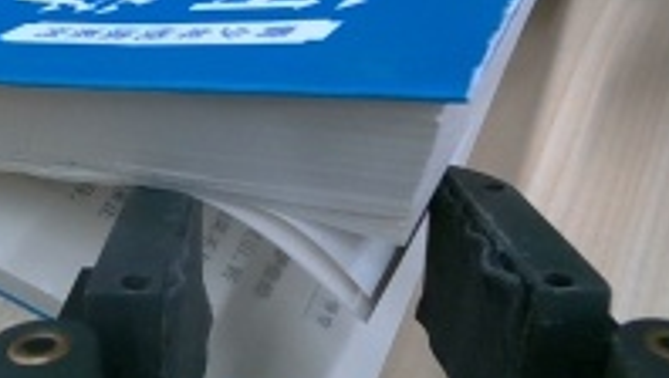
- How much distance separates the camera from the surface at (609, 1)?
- Roughly 20.7 centimeters
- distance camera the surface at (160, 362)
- Roughly 7.2 centimeters
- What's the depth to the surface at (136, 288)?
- Roughly 7.4 centimeters
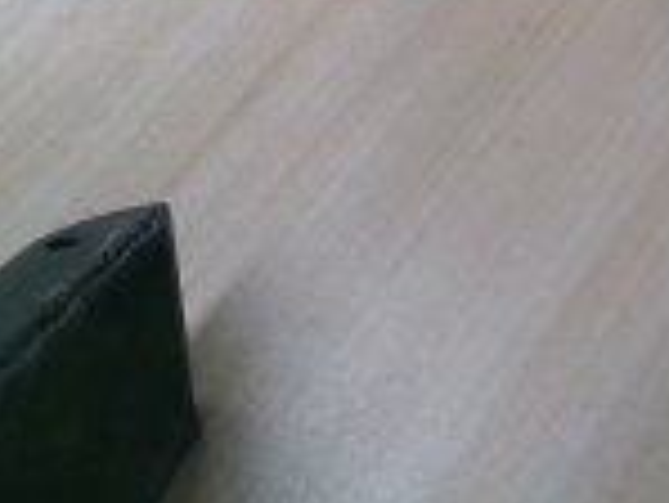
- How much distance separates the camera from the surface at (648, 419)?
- Roughly 9.9 centimeters
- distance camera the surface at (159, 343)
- Roughly 9.1 centimeters
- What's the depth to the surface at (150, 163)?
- Roughly 12.3 centimeters
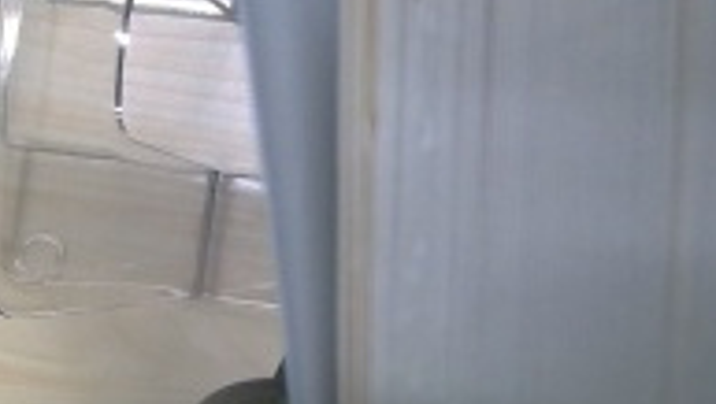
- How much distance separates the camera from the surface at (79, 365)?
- Roughly 30.4 centimeters
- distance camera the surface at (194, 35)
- Roughly 30.3 centimeters
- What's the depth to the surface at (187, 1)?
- Roughly 30.4 centimeters
